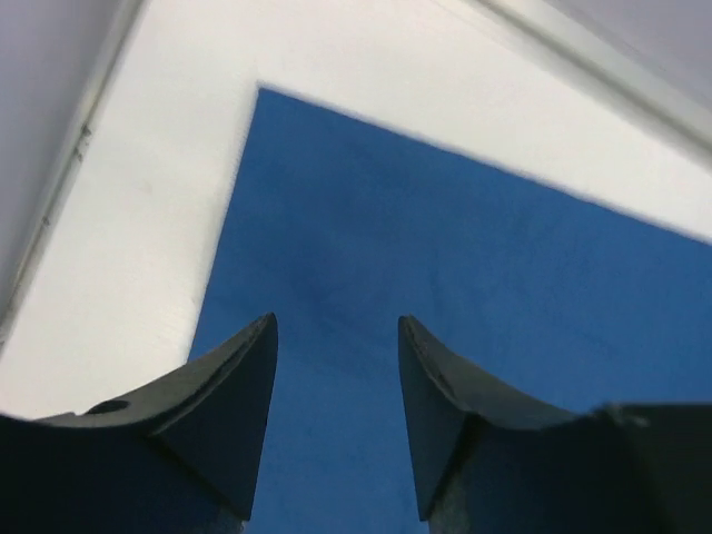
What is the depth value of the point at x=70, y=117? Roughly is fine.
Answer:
About 11 inches from the camera.
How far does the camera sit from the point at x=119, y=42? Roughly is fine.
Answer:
About 10 inches from the camera.
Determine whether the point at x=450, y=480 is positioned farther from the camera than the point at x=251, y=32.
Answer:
Nope.
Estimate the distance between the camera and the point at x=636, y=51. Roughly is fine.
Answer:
12 inches, roughly.
